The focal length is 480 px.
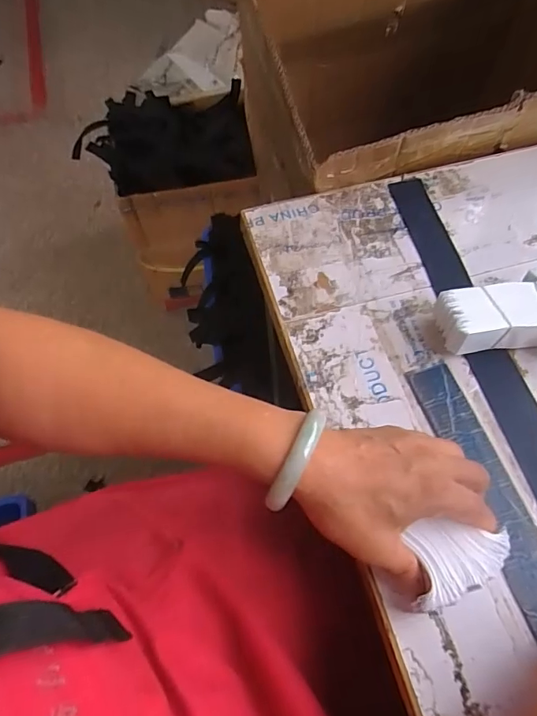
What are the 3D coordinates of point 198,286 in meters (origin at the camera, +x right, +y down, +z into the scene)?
(-0.186, -0.191, 1.286)

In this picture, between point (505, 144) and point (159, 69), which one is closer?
point (505, 144)

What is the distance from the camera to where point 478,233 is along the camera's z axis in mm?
495

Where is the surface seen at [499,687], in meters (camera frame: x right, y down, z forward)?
(0.147, 0.209, 0.296)

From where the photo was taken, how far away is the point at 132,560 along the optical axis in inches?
13.91

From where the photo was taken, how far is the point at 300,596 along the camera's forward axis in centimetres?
36.8

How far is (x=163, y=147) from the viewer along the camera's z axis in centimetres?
112.4

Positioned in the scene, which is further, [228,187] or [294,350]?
[228,187]

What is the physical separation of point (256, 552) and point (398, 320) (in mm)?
239

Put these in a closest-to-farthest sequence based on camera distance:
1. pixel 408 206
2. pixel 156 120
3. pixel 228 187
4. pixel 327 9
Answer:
1. pixel 408 206
2. pixel 327 9
3. pixel 228 187
4. pixel 156 120

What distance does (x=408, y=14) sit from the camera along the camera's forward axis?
73.4cm

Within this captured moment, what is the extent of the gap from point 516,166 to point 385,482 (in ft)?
1.471

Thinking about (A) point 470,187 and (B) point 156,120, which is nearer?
(A) point 470,187

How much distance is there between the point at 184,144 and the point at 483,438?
1.006m

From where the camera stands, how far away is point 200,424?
294 millimetres

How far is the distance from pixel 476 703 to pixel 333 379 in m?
0.245

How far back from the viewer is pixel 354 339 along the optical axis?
43.5cm

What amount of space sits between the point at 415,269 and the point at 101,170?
4.599ft

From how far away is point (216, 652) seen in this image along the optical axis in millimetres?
328

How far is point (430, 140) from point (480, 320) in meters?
0.228

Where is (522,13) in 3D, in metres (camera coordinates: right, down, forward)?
(0.413, -0.560, 0.769)

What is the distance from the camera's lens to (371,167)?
52.0 centimetres

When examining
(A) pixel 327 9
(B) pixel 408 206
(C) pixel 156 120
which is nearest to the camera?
(B) pixel 408 206
